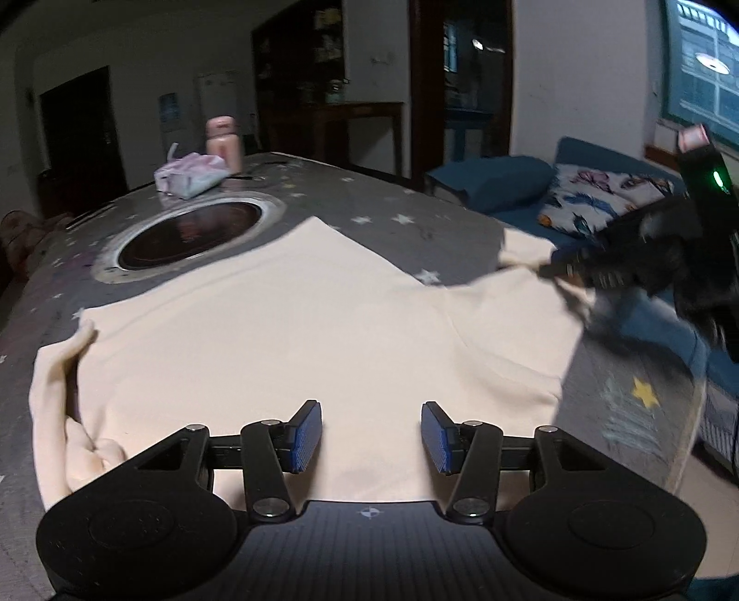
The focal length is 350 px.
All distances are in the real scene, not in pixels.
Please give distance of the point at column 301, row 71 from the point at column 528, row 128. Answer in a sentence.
Between the point at column 301, row 71 and the point at column 528, row 128, the distance is 9.4 feet.

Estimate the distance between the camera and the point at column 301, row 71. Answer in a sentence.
Relative to the camera, the point at column 301, row 71 sits at a depth of 10.1 feet.

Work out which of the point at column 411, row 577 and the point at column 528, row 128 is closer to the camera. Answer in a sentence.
Out of the point at column 411, row 577 and the point at column 528, row 128, closest to the camera is the point at column 411, row 577.

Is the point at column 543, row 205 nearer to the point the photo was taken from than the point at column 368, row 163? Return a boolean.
true

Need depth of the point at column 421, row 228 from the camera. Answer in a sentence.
The point at column 421, row 228 has a depth from the camera of 1.3 feet.

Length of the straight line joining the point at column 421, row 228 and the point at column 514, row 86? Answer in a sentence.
From the point at column 421, row 228 to the point at column 514, row 86 it is 5.9 feet.

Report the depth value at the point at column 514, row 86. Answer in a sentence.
By my estimate, the point at column 514, row 86 is 4.8 feet from the camera.

